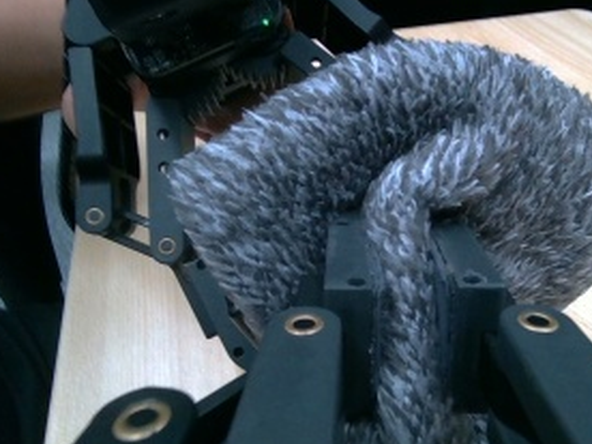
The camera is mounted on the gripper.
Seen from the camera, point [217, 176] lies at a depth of 3.4 inches.
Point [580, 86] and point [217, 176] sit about 17.7 inches from each other.
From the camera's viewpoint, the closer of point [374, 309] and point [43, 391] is point [374, 309].
